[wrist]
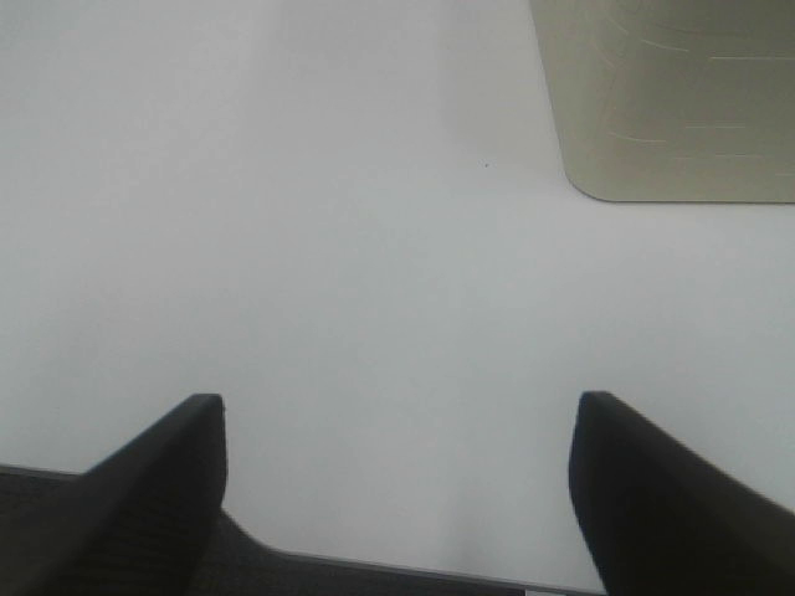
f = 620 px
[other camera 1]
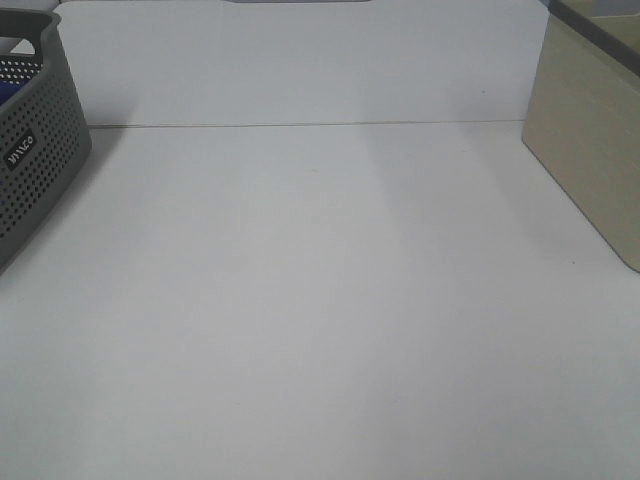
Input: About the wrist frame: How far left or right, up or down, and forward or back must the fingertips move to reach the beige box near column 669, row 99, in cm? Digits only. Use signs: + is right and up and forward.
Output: 14.9, 4.2, 23.8
